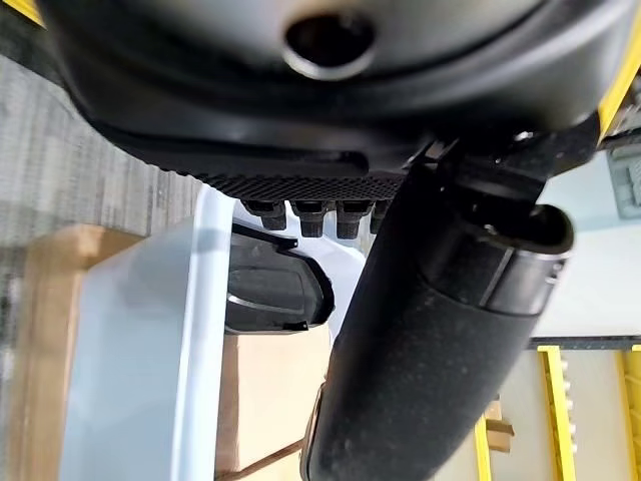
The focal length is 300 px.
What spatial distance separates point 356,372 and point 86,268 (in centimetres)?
51.1

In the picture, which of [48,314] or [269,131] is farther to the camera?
[48,314]

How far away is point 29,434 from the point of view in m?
0.420

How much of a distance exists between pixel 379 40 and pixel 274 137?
0.026 meters

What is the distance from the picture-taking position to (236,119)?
0.192 feet

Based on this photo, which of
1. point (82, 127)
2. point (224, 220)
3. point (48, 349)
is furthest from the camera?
point (82, 127)

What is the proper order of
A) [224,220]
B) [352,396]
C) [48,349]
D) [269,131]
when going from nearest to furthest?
[269,131] < [352,396] < [224,220] < [48,349]

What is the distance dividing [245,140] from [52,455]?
55.0 cm

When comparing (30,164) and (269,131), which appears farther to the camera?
(30,164)

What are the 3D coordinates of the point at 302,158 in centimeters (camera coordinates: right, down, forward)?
(-0.6, -2.1, 6.5)

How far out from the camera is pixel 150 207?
0.697m

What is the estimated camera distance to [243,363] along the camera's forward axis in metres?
0.382

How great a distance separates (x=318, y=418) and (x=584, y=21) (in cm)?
11.1

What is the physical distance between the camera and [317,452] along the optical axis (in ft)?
0.316

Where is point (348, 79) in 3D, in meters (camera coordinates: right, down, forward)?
(0.003, -0.030, 0.052)

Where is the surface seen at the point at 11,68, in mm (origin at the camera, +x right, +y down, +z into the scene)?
(-543, -316, 493)

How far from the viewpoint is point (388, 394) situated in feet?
0.250

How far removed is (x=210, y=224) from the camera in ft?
0.931

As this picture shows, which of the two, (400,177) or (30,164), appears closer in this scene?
(400,177)

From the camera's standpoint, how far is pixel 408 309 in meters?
0.067

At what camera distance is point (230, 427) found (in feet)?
1.176

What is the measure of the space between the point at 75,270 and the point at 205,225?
0.308 metres

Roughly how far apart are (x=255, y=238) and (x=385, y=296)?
1.293ft
